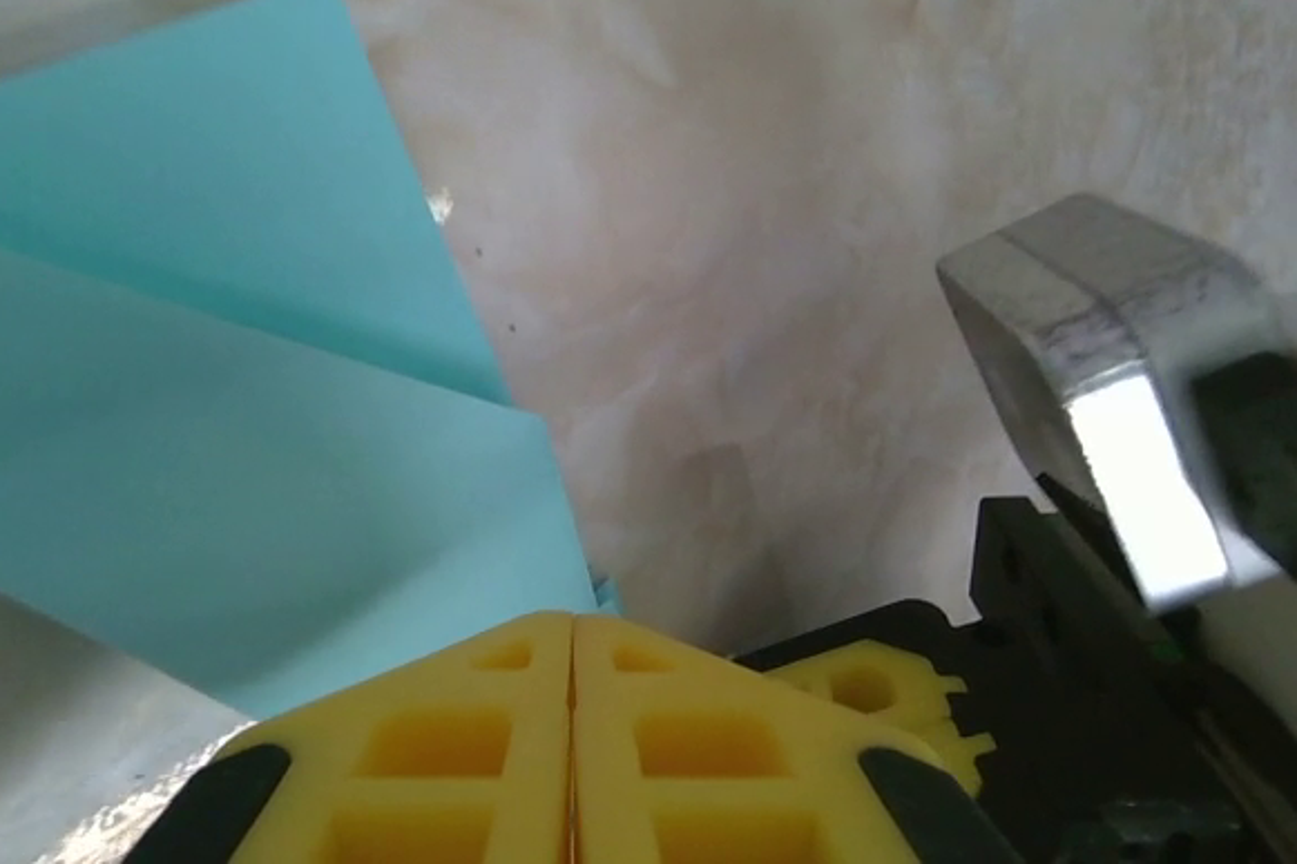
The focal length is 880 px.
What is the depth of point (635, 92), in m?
0.143
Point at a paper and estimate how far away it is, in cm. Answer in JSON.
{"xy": [266, 516], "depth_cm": 10.3}
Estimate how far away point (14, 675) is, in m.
0.091
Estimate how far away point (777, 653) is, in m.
0.139
